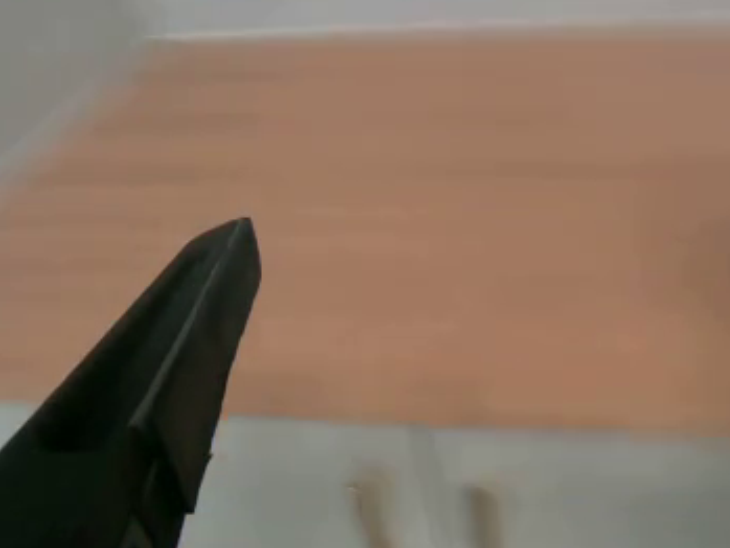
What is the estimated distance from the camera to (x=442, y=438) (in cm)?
38.5

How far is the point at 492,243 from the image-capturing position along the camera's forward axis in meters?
0.495

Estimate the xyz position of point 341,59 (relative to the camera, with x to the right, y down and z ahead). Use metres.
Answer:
(-0.024, -0.244, 0.783)

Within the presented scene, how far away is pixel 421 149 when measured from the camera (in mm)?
610

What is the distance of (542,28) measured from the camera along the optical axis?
0.792m

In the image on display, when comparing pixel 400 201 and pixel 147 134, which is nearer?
pixel 400 201

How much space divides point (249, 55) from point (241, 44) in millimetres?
37

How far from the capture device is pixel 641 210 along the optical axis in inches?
19.71

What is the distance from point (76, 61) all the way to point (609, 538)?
2.518ft

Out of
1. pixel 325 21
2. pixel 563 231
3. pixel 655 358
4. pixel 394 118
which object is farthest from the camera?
pixel 325 21

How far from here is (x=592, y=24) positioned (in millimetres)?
788

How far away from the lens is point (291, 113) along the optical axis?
0.692 meters

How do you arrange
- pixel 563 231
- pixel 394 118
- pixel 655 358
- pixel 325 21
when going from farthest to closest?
pixel 325 21, pixel 394 118, pixel 563 231, pixel 655 358

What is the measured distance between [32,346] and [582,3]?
0.682 metres

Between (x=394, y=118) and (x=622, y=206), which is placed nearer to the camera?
(x=622, y=206)

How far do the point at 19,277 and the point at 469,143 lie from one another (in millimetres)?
374

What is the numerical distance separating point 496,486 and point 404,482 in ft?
0.200

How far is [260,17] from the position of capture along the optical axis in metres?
0.889

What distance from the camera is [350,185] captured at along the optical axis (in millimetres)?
580

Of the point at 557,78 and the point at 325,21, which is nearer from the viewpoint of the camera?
the point at 557,78

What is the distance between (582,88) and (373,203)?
0.269 meters

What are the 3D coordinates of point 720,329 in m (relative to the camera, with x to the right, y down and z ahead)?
(0.220, 0.034, 0.398)

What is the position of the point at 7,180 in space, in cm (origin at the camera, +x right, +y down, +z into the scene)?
(-32.1, -8.5, 66.5)
